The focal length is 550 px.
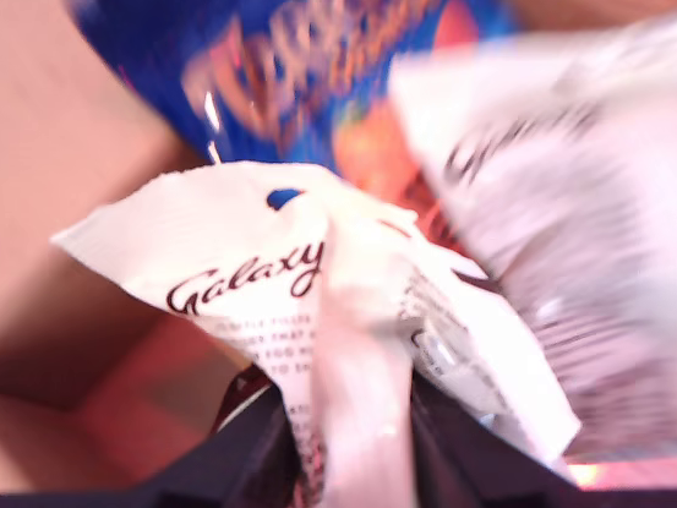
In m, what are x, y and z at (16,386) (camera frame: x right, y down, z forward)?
(-0.091, 0.037, 0.155)

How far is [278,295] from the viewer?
0.116 meters

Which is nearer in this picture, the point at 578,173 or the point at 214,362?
the point at 578,173

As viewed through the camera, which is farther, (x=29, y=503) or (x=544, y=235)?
(x=544, y=235)

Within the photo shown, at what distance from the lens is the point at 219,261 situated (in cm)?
12.5

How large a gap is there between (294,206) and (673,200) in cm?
8.5

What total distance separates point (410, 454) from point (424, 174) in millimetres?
82

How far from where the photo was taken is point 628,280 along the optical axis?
0.425 feet

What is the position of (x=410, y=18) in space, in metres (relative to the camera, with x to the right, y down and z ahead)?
(0.022, -0.070, 0.168)

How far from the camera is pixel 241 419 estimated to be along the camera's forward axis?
0.102m

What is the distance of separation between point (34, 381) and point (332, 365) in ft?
0.339

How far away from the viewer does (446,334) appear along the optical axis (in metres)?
0.113

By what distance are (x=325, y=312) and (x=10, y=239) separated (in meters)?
0.084

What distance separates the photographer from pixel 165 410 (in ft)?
0.603

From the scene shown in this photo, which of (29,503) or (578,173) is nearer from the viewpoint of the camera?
(29,503)

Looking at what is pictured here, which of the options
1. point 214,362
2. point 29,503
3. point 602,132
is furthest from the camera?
point 214,362

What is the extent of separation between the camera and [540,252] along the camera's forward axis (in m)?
0.142

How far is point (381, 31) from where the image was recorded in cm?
16.4

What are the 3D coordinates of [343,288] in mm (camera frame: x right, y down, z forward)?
(1, 7, 116)

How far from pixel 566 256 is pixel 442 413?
57 millimetres

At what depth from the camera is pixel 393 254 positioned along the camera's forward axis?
0.118 meters

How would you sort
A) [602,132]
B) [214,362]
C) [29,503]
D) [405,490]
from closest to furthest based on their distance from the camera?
[29,503]
[405,490]
[602,132]
[214,362]

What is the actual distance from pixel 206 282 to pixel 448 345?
0.179 ft
